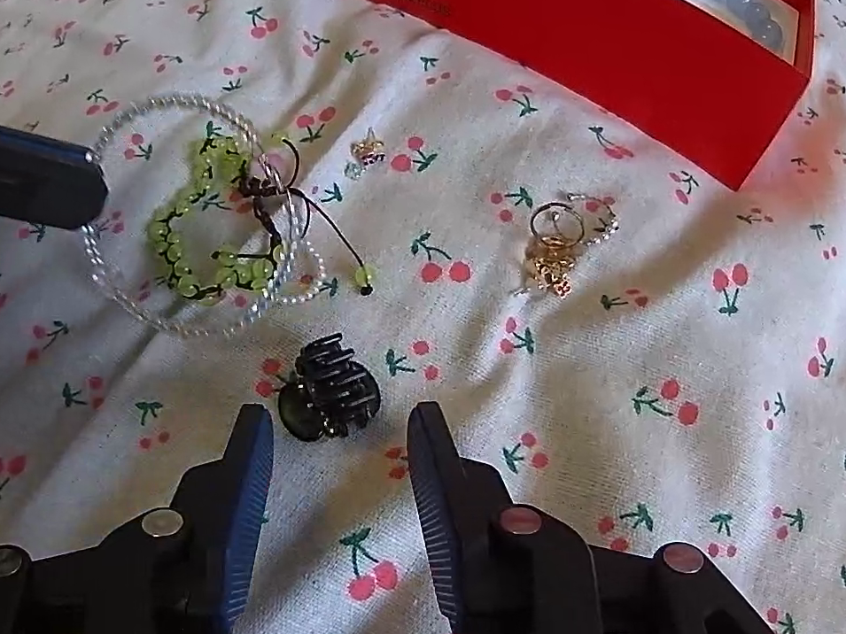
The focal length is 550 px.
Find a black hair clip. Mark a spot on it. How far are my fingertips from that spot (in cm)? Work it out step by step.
Where the fingertips would meet: pixel (346, 430), depth ≈ 12.9 cm
Black hair clip: pixel (331, 394), depth ≈ 12.6 cm
Forward = object depth - fingertip depth = 12.6 - 12.9 = -0.3 cm
Right of the fingertips ≈ -0.4 cm
Down from the fingertips ≈ -1.0 cm
Straight-line distance = sqrt(forward^2 + right^2 + down^2) = sqrt((-0.3)^2 + (-0.4)^2 + (-1.0)^2) = 1.1 cm
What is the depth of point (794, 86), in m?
0.114
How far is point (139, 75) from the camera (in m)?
0.200
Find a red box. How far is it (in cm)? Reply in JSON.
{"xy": [593, 27], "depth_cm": 15.6}
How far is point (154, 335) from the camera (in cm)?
14.5
